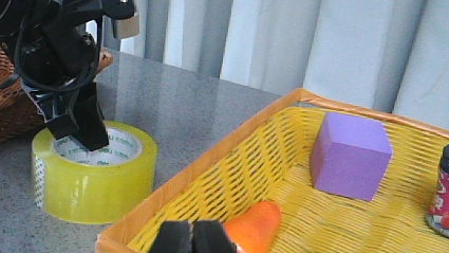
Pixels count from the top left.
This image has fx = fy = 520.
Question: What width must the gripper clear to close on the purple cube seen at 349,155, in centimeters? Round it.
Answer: Roughly 8cm

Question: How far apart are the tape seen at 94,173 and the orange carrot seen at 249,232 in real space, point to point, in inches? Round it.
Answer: Roughly 5in

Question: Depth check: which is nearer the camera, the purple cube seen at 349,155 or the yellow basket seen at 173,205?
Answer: The yellow basket

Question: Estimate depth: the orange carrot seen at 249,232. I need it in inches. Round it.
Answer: Roughly 15in

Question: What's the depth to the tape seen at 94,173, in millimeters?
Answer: Roughly 430mm

